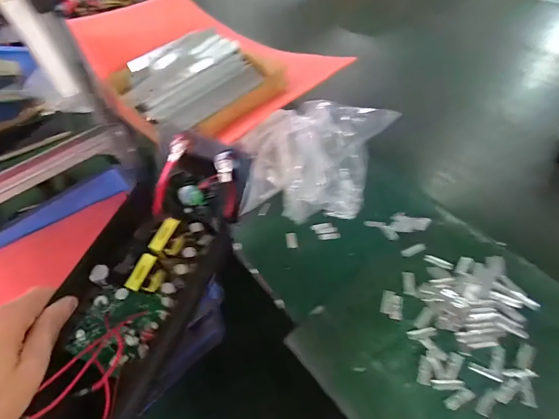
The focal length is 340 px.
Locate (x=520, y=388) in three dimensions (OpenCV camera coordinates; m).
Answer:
(0.258, 0.190, 0.362)

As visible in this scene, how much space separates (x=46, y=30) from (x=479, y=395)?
771 mm

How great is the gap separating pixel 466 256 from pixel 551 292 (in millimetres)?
98

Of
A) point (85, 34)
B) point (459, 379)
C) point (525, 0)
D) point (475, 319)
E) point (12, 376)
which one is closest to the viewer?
point (12, 376)

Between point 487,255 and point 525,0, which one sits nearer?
point 487,255

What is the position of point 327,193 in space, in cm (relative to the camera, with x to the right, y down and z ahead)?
(6.9, -2.3, 48.6)

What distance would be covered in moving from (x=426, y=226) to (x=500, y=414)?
9.22 inches

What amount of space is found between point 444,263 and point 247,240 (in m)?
0.278

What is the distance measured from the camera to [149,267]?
313 mm

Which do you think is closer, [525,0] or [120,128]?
[120,128]

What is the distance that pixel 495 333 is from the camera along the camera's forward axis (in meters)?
0.393

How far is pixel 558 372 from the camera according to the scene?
36.4 centimetres

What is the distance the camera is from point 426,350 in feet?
1.293

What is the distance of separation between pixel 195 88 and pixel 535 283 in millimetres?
592

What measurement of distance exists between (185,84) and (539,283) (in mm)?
612

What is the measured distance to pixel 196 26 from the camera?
78.1 cm

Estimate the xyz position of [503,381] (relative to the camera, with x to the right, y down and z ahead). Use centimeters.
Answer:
(24.4, 18.7, 36.9)

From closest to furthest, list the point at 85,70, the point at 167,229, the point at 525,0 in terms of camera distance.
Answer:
the point at 167,229
the point at 85,70
the point at 525,0

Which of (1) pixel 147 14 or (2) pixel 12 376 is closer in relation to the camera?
(2) pixel 12 376

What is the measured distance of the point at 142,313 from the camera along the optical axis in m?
0.326

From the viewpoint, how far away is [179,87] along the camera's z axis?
1.962 ft

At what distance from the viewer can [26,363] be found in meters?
0.233

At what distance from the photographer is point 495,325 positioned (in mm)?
403
